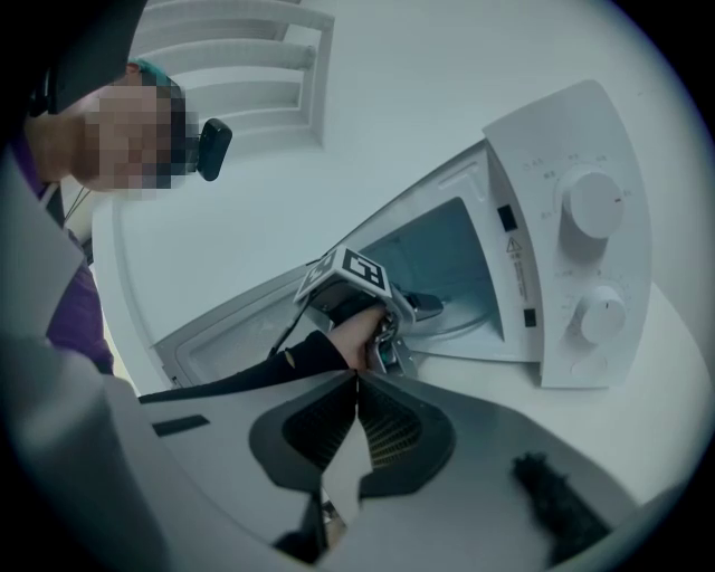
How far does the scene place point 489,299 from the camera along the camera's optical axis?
0.26 meters

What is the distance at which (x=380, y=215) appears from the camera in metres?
0.21

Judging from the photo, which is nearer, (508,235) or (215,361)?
(508,235)

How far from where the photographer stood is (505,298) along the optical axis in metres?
0.14

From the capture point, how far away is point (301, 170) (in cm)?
62.7

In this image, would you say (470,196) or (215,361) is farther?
(215,361)

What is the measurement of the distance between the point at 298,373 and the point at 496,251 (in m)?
0.22

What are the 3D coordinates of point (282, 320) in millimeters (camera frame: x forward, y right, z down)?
(292, -144, 61)

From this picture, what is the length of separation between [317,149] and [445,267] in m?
0.81

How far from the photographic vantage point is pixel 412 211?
177 millimetres

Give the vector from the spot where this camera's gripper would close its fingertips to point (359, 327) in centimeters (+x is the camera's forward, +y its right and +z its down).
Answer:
(6.4, 0.6, -1.1)

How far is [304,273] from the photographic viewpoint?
32.8cm

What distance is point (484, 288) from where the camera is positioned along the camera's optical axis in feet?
1.00

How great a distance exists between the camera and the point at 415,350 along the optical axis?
0.29m

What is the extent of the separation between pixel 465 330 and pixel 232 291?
1.993ft

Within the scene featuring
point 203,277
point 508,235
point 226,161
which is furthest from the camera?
point 226,161

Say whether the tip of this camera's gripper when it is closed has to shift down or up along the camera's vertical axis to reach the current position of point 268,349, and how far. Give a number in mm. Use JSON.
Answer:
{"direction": "down", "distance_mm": 58}

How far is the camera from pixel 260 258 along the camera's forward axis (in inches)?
20.21

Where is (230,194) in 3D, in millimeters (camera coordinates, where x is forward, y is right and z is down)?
(474, -465, -332)

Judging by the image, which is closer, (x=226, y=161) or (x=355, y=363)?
(x=355, y=363)

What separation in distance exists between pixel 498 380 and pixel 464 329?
0.309ft

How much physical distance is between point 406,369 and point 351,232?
212 mm

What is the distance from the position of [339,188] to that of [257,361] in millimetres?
752

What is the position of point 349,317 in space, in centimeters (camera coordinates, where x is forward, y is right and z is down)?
(19.8, -1.3, 3.7)

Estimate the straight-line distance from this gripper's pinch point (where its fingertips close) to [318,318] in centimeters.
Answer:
11.4

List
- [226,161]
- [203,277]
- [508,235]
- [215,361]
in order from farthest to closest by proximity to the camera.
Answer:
[226,161], [203,277], [215,361], [508,235]

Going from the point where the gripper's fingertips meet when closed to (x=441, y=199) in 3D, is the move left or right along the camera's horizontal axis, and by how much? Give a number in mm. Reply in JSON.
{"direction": "right", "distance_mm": 89}
